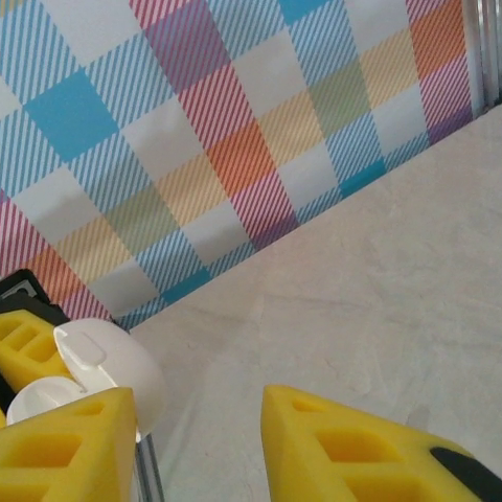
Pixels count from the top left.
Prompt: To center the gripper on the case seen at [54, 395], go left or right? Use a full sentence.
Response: The lateral correction needed for the case seen at [54, 395] is to the left.

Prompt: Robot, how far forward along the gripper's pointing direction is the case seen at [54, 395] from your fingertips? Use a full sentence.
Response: Counting only the direction the gripper points, the case seen at [54, 395] is ahead of the jaw tips by 0.8 in.

